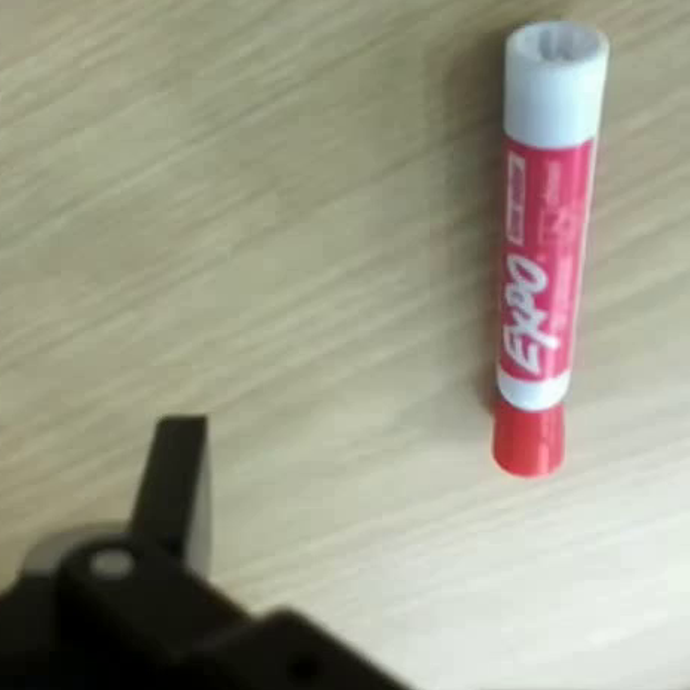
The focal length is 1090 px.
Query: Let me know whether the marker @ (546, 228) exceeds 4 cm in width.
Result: No
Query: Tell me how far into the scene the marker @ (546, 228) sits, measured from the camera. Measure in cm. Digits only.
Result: 21.8
